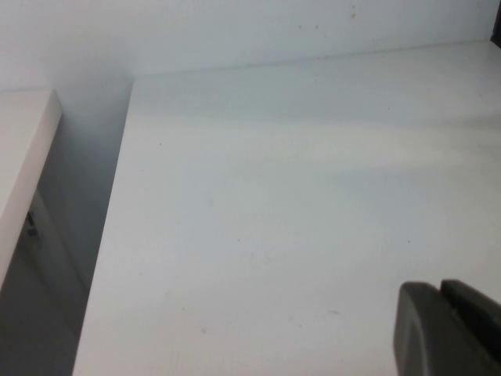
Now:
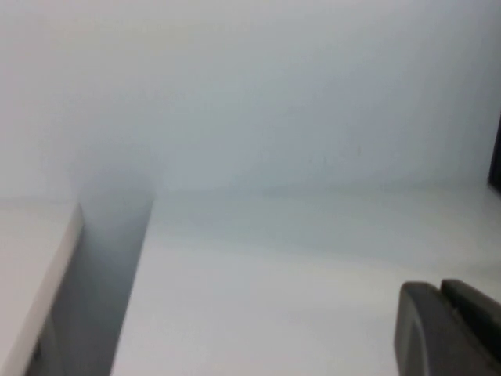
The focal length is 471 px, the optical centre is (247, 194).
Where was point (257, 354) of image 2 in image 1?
[252, 225]
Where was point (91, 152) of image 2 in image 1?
[56, 30]
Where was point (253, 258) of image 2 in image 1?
[242, 134]
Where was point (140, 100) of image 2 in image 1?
out of view
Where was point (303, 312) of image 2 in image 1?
[296, 182]
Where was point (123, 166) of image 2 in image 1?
[94, 44]
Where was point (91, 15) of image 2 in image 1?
out of view
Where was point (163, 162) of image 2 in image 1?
[137, 36]
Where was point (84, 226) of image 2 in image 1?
[61, 112]
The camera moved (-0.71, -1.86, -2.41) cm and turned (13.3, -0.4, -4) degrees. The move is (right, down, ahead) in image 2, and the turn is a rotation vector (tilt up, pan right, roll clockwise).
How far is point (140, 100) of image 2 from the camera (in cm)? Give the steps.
In image 1: out of view, so can't triangulate
Depth ≈ 57.7 cm
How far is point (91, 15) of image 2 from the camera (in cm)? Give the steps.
In image 1: out of view, so can't triangulate
Depth ≈ 53.0 cm
